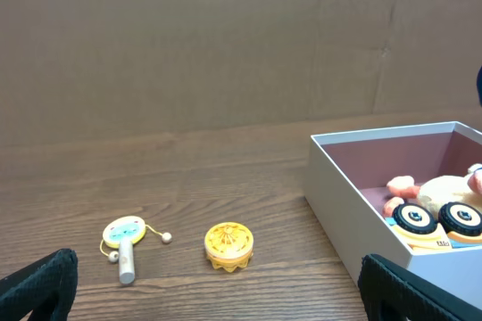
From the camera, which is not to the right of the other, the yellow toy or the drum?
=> the drum
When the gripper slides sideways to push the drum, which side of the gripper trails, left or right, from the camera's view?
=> right
